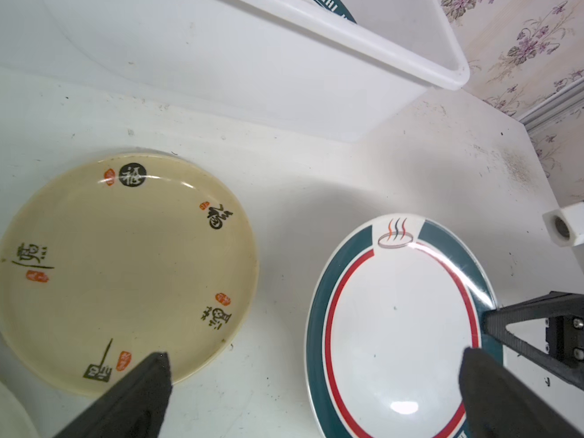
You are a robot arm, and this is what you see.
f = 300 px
Q: How far apart are the fingertips and the cream plate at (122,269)? Use cm.
A: ~16.9 centimeters
